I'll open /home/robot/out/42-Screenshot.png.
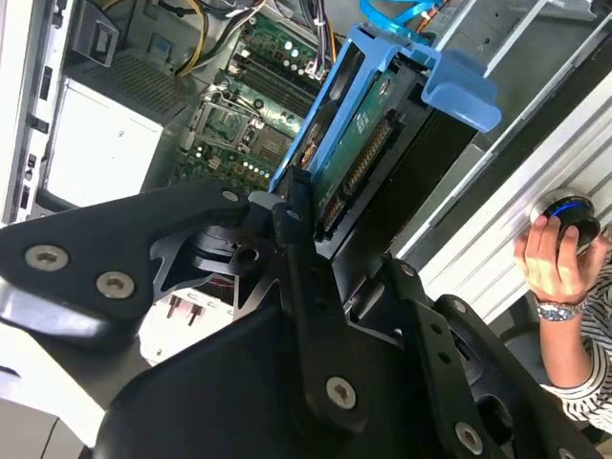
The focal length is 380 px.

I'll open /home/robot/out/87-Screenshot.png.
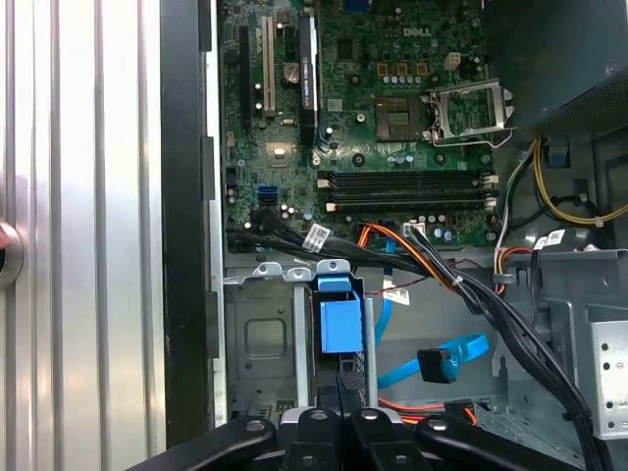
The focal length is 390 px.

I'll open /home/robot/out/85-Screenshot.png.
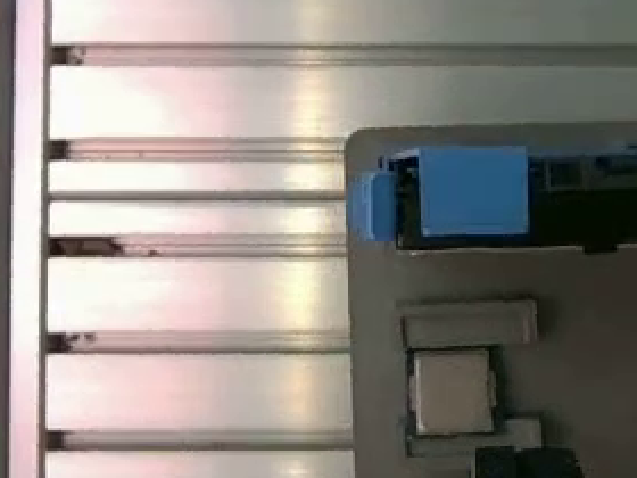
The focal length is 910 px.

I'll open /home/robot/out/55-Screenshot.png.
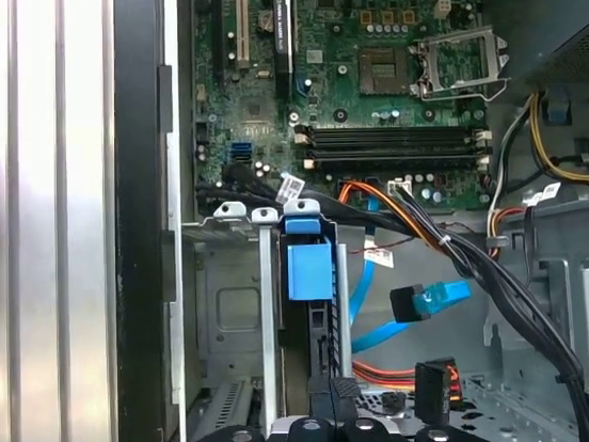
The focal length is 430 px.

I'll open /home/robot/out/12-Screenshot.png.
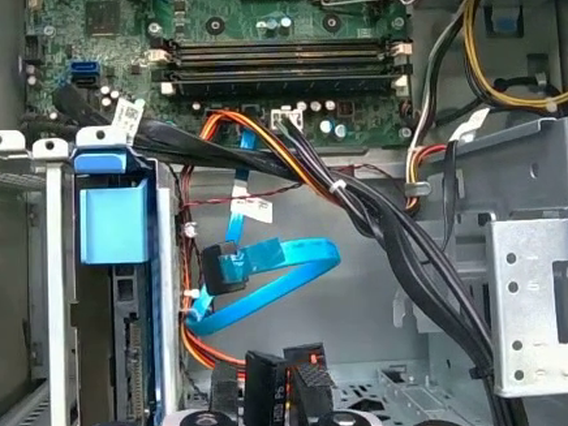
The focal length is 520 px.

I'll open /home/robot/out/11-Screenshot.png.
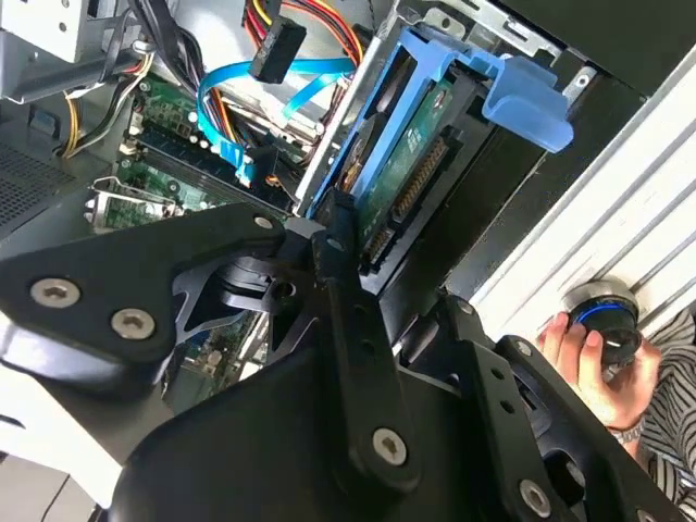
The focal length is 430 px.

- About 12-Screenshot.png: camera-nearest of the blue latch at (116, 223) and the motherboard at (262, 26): The blue latch.
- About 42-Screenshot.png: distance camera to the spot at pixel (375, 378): 7.8 cm.
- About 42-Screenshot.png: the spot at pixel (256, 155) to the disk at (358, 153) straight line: 36.2 cm.
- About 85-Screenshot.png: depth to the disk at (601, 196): 21.4 cm.
